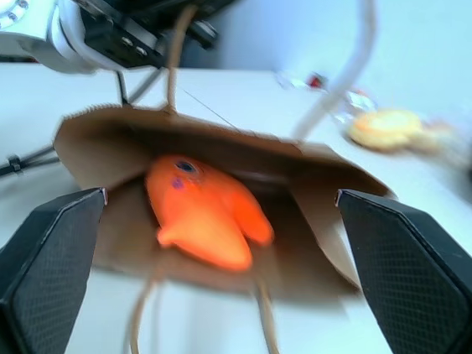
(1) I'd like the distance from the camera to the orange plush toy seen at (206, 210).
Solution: 24.0 centimeters
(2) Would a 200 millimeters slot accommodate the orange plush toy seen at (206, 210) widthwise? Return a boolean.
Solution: True
